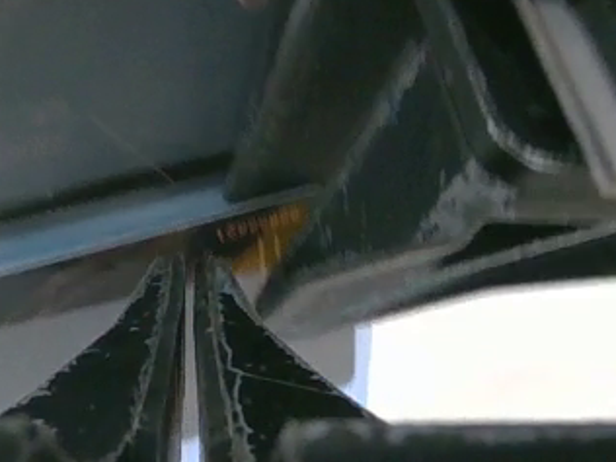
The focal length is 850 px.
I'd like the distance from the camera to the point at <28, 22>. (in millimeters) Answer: 134 mm
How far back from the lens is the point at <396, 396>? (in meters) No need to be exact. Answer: 0.23 m
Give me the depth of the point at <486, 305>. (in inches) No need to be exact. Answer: 9 in
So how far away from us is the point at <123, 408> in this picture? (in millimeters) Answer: 81 mm
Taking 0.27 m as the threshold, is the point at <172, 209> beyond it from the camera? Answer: No
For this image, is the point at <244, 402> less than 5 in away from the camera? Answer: Yes
